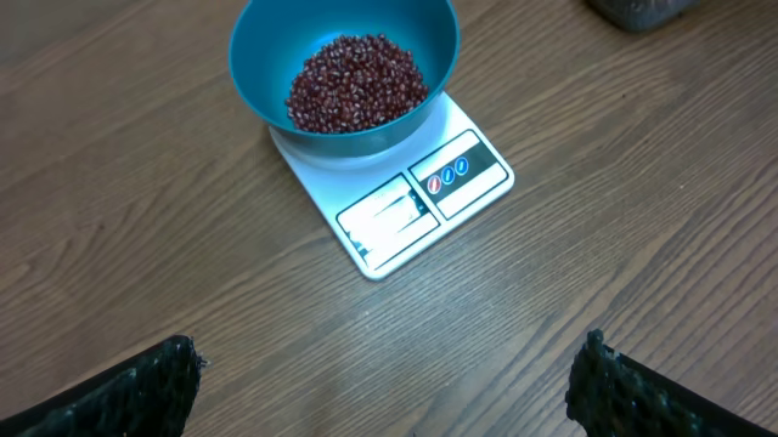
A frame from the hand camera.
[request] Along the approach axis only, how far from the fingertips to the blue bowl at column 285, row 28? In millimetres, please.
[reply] Roughly 295mm.
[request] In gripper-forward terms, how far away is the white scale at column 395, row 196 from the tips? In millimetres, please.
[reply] Roughly 231mm.
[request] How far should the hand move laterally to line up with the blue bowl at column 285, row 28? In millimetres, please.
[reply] Left by 88mm.
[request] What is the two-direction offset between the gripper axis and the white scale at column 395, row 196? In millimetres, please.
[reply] Right by 5mm, then down by 54mm.
